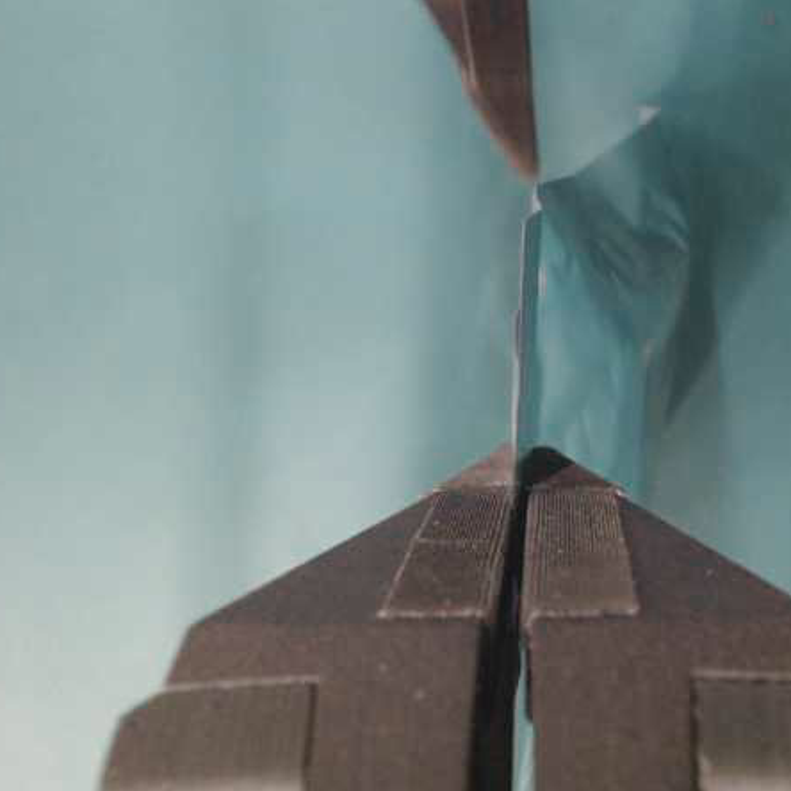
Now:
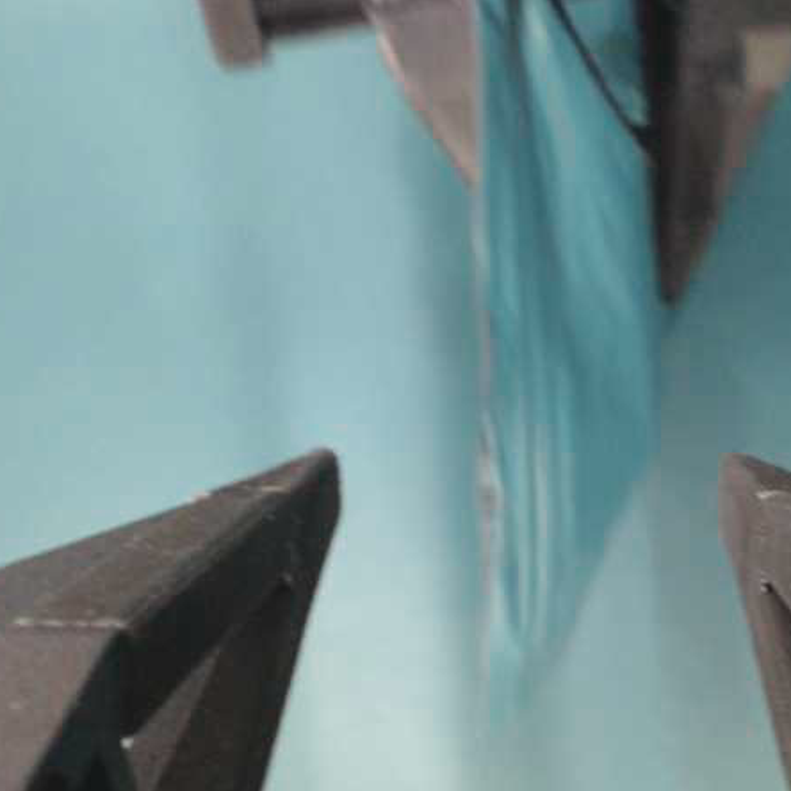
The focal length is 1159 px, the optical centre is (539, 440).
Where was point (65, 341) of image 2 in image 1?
[0, 357]
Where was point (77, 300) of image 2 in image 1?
[17, 316]
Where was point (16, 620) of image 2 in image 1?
on the gripper
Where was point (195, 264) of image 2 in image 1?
[149, 295]
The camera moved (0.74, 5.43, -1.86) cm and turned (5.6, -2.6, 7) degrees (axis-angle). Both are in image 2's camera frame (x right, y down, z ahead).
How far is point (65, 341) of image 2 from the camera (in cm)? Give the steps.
In image 1: (0, 357)
Lens distortion: small
Corrected for the turn = (0, 357) rotated by (-5.6, 2.6, -7) degrees = (63, 533)
Parallax in y = 533 − 341 = 192 px
Pixels from centre = 533 − 440 = 93 px
Depth = (focal length × move down − pixels from centre × move ahead) ÷ parallax = (1159 × 5.43 − 93 × (-1.86)) ÷ 192 = (6293.37 − (-172.98)) ÷ 192 = 6466.35 ÷ 192 = 33.7 cm
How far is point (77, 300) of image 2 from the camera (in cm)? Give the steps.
In image 1: (17, 316)
Lens distortion: small
Corrected for the turn = (17, 316) rotated by (-5.6, 2.6, -7) degrees = (76, 491)
Parallax in y = 491 − 300 = 191 px
Pixels from centre = 491 − 440 = 51 px
Depth = (focal length × move down − pixels from centre × move ahead) ÷ parallax = (1159 × 5.43 − 51 × (-1.86)) ÷ 191 = (6293.37 − (-94.86)) ÷ 191 = 6388.23 ÷ 191 = 33.4 cm
